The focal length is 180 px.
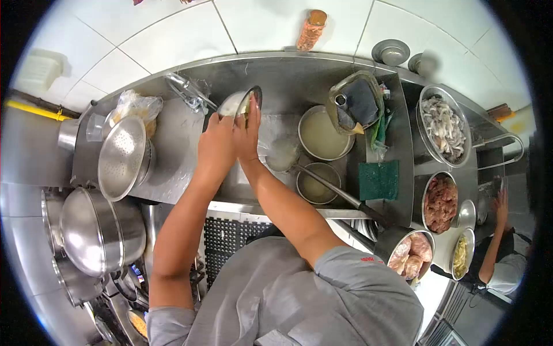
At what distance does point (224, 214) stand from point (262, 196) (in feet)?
3.548

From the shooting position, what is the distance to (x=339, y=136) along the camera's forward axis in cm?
57.3

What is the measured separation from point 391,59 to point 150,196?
0.845 meters

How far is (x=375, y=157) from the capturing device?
433 mm

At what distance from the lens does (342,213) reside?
449 mm

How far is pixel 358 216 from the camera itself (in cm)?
45.0

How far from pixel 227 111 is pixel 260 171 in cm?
14.5

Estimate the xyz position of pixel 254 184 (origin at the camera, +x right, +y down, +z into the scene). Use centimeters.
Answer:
(-3.5, 1.9, 38.3)

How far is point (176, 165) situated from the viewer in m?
0.515

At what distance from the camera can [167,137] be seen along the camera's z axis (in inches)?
21.01

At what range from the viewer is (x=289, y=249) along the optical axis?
34.6 centimetres

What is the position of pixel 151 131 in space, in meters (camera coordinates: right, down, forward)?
(-0.429, -0.156, 0.517)

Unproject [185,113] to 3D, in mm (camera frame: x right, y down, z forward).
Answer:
(-296, -215, 539)

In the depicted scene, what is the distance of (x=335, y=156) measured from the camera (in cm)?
59.9

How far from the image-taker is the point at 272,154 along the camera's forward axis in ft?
2.127
